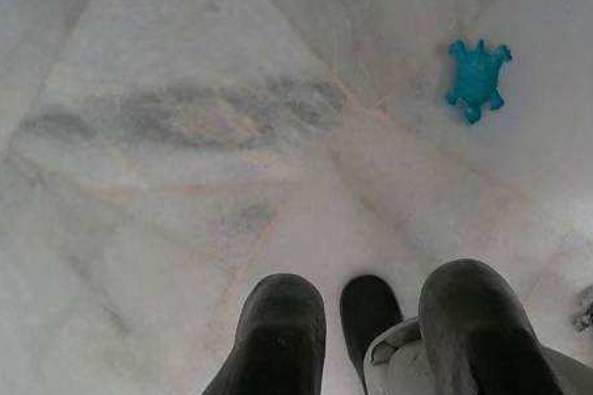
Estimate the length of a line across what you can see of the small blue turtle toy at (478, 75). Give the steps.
True size ≈ 8.6 cm
Endpoints: (476, 121), (480, 41)
Apparent size = √((480 − 476)² + (121 − 41)²) = 80 px
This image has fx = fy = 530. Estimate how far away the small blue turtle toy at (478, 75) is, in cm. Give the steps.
Distance from the camera = focal length × true size ÷ apparent size = 530 × 8.6 ÷ 80 = 57.0 cm
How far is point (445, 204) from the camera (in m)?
0.611
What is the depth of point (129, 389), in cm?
63.4
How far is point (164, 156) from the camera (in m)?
0.615
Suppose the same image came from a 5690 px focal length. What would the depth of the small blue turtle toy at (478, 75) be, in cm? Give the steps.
Distance from the camera = focal length × true size ÷ apparent size = 5690 × 8.6 ÷ 80 = 611.7 cm
